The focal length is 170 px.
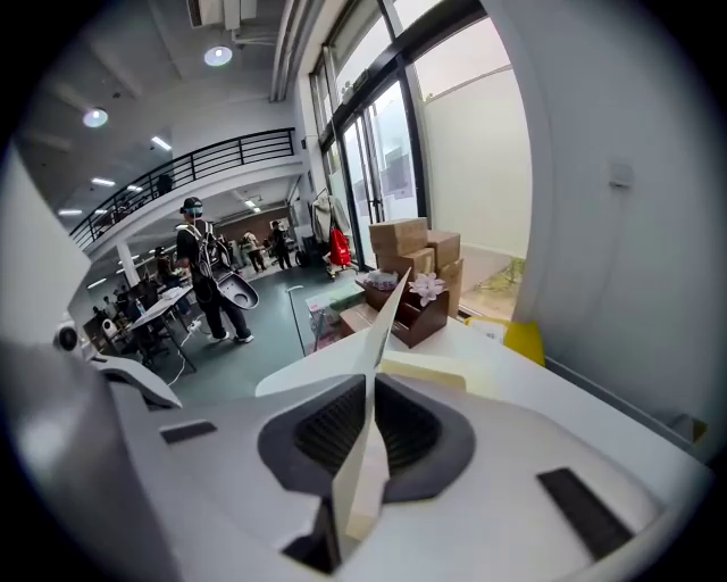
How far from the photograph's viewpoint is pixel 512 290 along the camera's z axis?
1.04 m

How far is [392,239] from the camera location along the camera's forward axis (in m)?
0.83

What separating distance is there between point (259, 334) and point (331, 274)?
1.45 m

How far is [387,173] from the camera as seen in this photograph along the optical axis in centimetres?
167.8

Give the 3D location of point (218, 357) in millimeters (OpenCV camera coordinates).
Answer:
(-1792, 823, 1578)

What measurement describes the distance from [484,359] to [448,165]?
1.40m

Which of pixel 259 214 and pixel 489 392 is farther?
pixel 259 214

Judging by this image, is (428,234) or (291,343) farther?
(291,343)

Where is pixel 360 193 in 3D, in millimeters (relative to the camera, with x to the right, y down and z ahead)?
(-121, -1390, 2325)

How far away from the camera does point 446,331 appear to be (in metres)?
0.46

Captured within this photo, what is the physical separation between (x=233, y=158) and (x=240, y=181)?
762 millimetres

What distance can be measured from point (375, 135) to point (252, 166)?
3.45 m

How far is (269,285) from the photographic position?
3365mm

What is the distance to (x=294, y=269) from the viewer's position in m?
4.00

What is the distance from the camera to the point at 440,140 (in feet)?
3.43

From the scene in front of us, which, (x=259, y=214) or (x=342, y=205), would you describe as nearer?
(x=342, y=205)

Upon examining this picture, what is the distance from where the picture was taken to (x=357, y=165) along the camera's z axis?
2.14 m
